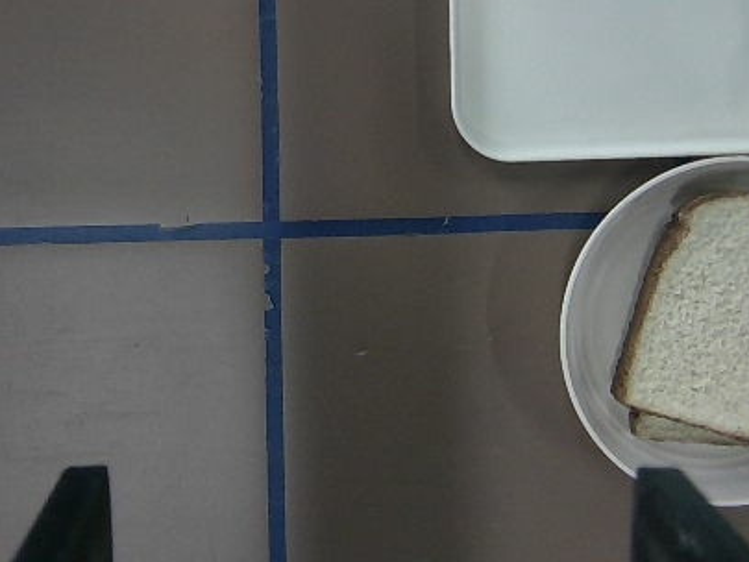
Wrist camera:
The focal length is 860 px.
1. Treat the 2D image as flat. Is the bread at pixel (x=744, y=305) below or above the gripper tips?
above
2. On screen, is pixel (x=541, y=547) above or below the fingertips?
below
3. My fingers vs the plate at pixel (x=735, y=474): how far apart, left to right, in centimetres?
24 right
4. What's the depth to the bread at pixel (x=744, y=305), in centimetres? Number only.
47
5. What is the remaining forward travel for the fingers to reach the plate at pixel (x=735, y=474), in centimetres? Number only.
33
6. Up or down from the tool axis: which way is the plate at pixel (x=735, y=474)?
down
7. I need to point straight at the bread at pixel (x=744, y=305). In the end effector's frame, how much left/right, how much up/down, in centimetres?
23 right / 5 down
